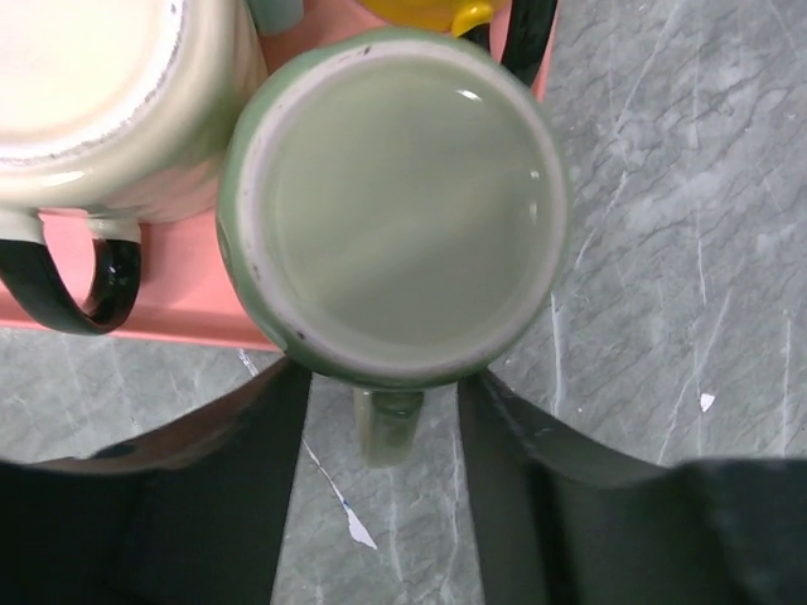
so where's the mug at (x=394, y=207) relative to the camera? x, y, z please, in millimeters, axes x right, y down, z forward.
(-2, -21, 104)

